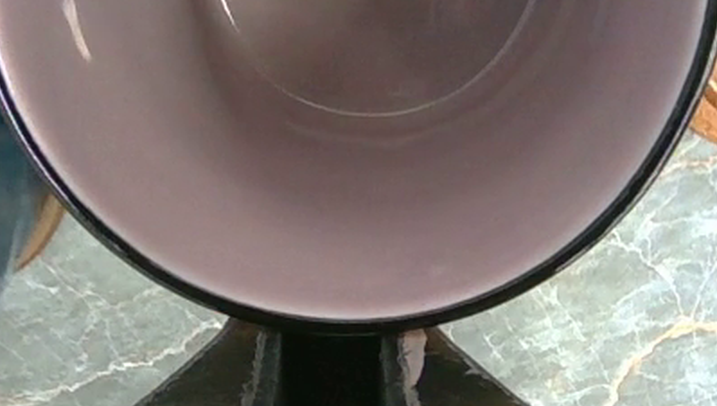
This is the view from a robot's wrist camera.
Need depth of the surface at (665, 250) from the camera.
The depth is 27 cm.
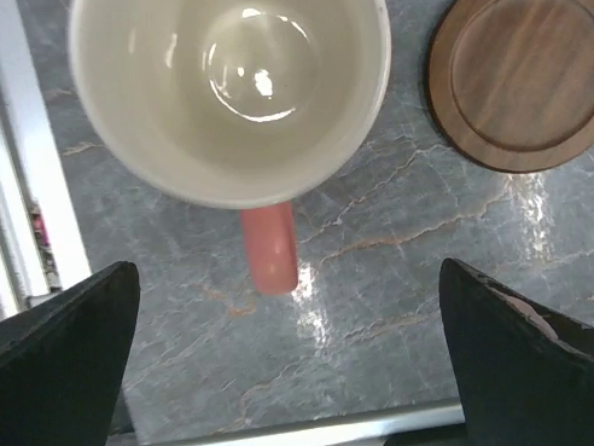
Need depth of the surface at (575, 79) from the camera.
The depth is 23 cm.
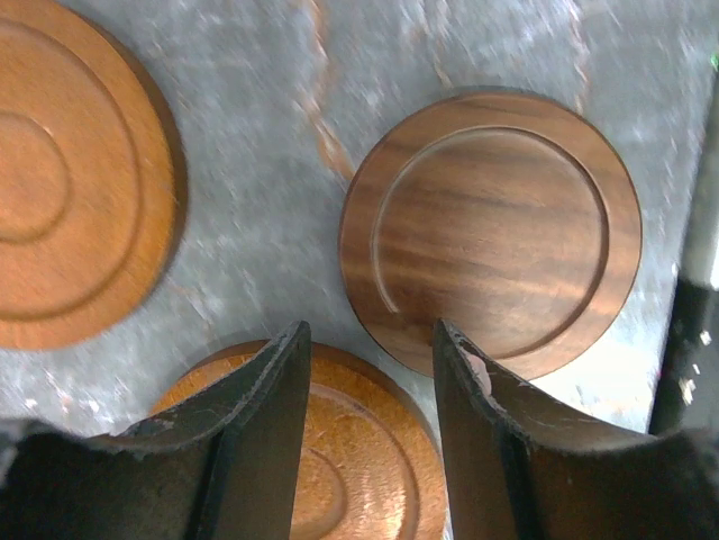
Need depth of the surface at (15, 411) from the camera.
The depth is 18 cm.
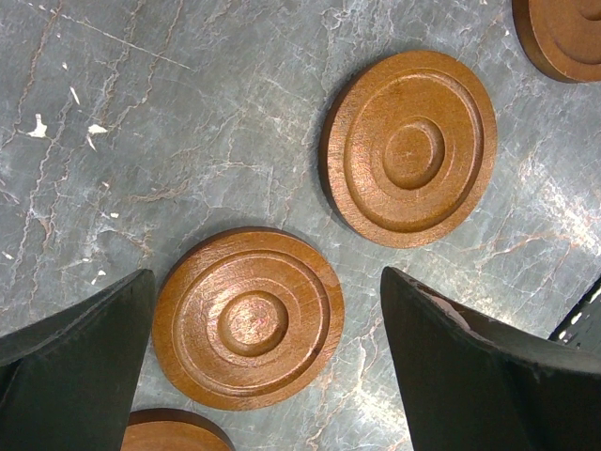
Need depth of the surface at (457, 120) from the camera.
The depth is 24 cm.
